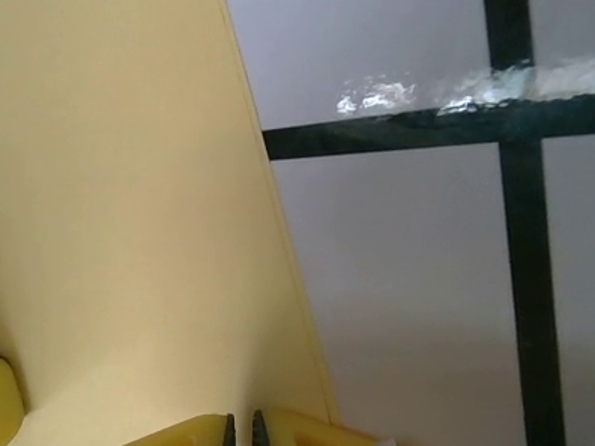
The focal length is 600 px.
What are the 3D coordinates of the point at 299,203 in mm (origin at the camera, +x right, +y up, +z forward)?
(0, 3, 77)

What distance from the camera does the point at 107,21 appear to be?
0.275 ft

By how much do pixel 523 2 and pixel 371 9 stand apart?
1.5 centimetres

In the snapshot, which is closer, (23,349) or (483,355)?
(483,355)

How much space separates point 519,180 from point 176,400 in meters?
0.069

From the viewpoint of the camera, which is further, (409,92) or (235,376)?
(235,376)

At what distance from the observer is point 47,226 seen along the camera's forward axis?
105 mm

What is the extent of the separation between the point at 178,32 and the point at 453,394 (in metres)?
0.058

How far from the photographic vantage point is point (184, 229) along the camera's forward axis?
0.288ft

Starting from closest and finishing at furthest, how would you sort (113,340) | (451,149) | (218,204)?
(451,149) < (218,204) < (113,340)

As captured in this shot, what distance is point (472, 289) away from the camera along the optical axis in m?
0.066

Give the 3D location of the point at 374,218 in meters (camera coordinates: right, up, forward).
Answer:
(0.009, 0.001, 0.071)

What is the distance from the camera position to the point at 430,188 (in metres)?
0.065

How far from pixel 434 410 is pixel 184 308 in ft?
0.133

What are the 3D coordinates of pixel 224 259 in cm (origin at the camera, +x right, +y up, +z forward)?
(-1.1, -0.5, 8.6)

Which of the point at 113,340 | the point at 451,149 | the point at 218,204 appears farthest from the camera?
the point at 113,340

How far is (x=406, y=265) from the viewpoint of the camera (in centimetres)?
7.0

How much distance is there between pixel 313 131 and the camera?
7.2 cm

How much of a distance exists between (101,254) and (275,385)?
3.8 cm

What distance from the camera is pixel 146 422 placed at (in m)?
0.108

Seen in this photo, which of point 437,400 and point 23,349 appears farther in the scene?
point 23,349

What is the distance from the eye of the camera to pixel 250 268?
0.274 ft

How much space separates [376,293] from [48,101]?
62mm
